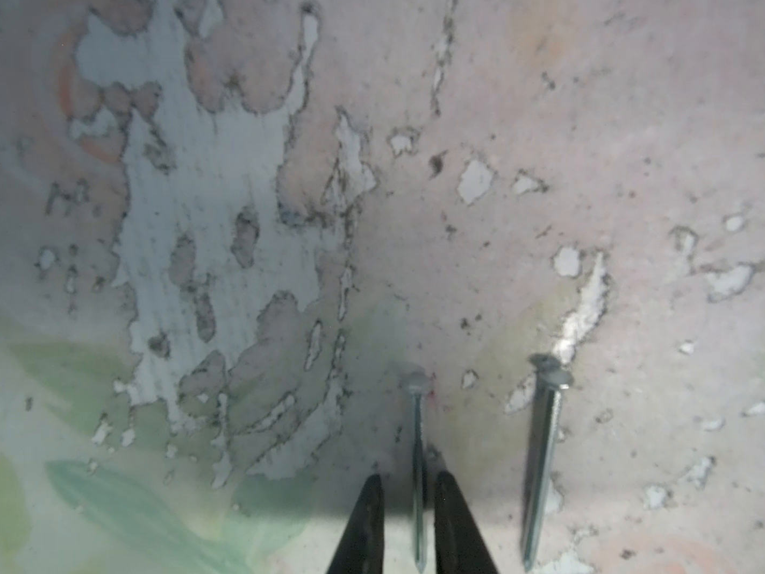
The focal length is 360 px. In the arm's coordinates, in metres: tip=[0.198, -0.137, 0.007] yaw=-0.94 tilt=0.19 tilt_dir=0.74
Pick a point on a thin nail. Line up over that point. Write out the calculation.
Thin nail: at (417, 460)
Spot straight below the gripper: (407, 481)
Offset right in the image ≈ 0.003 m
Offset up in the image ≈ 0.007 m
Image right, in the arm's axes = (cos(yaw), sin(yaw)) = (cos(-0.94), sin(-0.94)) = (0.590, -0.808)
Image up, in the arm's axes = (-sin(yaw), cos(yaw)) = (0.808, 0.590)
Move = offset right × image right + offset up × image up = 0.003 × (0.590, -0.808) + 0.007 × (0.808, 0.590) = (0.007, 0.002) m
Target = tip + move = (0.198, -0.137) + (0.007, 0.002) = (0.205, -0.135) m
Length of the move = √(0.007² + 0.002²) = 0.007 m
Lined up before moving (within 0.02 m)? 0.007 < 0.02, so yes
